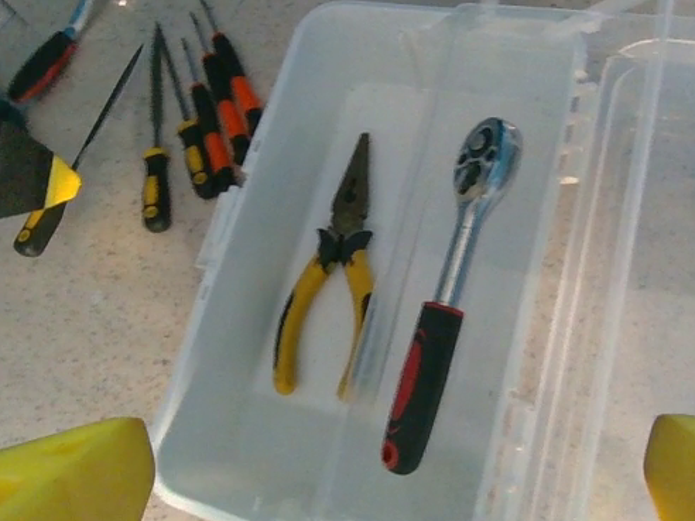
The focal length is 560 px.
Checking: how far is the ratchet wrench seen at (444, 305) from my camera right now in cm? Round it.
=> 22
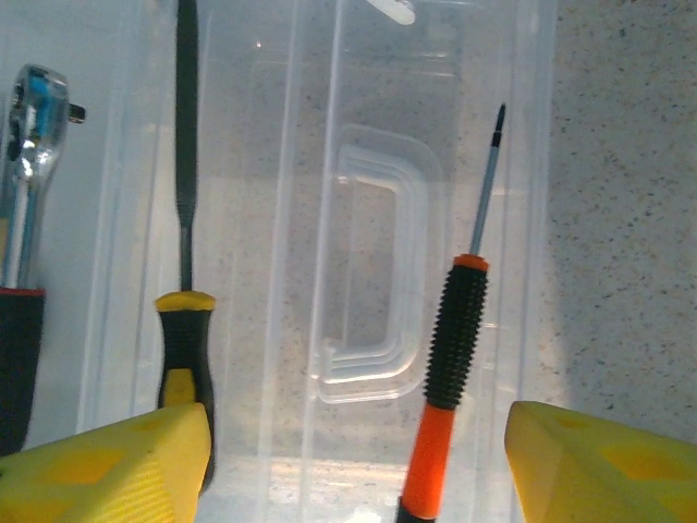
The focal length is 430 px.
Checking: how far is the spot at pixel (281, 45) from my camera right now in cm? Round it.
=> 25
